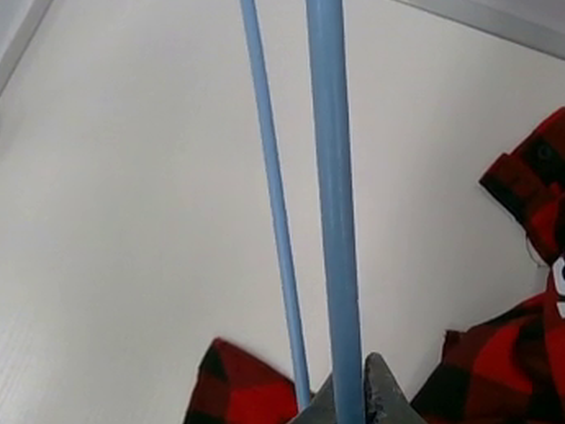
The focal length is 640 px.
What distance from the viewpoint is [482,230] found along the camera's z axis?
47.5 centimetres

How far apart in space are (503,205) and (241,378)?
235mm

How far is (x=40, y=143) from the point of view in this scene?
0.510 meters

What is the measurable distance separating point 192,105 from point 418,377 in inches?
10.51

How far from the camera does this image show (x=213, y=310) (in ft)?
1.526

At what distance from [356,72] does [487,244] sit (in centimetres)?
17.2

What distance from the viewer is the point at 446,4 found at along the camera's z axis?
0.540 metres

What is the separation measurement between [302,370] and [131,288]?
0.442 ft

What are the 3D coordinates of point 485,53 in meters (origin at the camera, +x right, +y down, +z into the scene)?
(0.166, -0.130, 0.522)

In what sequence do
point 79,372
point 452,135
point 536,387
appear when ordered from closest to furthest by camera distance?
point 536,387 < point 79,372 < point 452,135

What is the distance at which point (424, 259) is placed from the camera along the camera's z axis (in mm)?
470

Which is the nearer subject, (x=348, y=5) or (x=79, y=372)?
(x=79, y=372)

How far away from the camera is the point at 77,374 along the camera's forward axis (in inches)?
17.94

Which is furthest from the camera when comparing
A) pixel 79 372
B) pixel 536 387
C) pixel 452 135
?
pixel 452 135

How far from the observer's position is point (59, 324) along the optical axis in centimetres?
46.7

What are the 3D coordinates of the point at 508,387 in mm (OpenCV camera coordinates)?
(145, 112, 390)

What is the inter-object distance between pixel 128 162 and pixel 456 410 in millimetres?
298

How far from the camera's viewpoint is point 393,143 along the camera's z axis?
0.500 metres

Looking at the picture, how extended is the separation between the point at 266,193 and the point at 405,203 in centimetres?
10.5

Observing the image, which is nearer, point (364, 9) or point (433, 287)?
point (433, 287)

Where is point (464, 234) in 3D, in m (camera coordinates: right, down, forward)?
(0.138, 0.017, 0.474)

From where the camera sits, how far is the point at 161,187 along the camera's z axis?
1.626 feet
